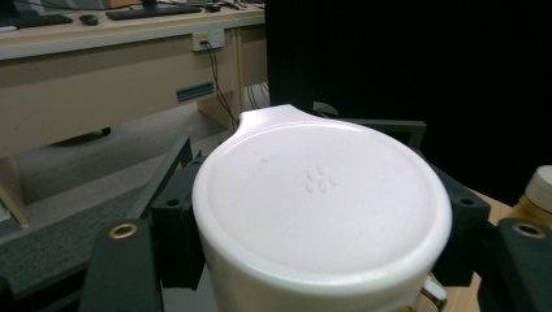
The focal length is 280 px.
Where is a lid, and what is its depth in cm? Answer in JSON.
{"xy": [322, 195], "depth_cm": 7.3}
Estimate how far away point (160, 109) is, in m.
1.44
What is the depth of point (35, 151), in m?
1.79
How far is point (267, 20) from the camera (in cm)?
121.0
